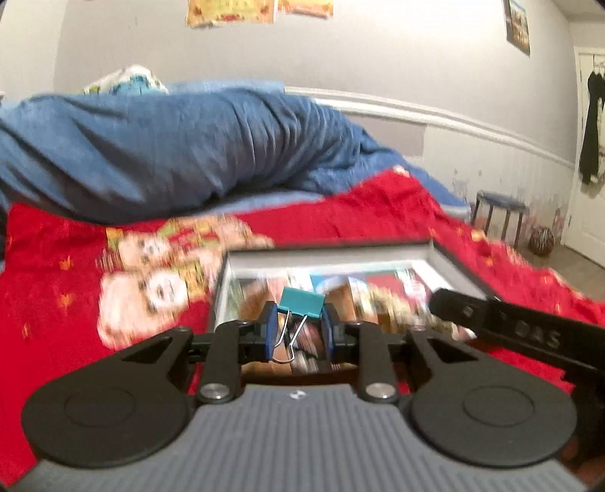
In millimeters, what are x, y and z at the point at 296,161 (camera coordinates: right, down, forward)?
(-15, -233, 765)

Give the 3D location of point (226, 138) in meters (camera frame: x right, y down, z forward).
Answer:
(-0.166, -0.234, 0.577)

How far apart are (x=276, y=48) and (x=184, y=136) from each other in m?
0.779

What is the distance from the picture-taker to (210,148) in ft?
1.842

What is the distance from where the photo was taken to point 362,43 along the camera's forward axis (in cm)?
104.0

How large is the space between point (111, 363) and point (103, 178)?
0.536m

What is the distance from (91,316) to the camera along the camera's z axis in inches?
10.21

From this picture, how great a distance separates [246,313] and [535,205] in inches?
95.94

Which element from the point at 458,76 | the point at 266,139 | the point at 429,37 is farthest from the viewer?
the point at 458,76

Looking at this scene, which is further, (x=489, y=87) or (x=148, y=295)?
(x=489, y=87)

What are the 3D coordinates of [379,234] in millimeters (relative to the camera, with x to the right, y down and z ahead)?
(145, -22, 524)

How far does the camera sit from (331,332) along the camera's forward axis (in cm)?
10.7

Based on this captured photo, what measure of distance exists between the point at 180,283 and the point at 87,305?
13.5cm

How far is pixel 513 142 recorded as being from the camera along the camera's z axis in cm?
140.8

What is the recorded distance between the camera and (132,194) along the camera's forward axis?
497 mm

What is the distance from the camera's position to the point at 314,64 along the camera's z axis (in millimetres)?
1047

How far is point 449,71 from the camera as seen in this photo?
115.9cm

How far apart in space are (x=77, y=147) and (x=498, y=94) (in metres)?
2.011

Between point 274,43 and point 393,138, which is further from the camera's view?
point 393,138

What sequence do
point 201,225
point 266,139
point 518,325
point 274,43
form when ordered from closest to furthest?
1. point 518,325
2. point 201,225
3. point 266,139
4. point 274,43

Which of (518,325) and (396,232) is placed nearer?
(518,325)

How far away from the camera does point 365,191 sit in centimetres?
69.8

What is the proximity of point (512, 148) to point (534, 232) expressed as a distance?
0.791 m
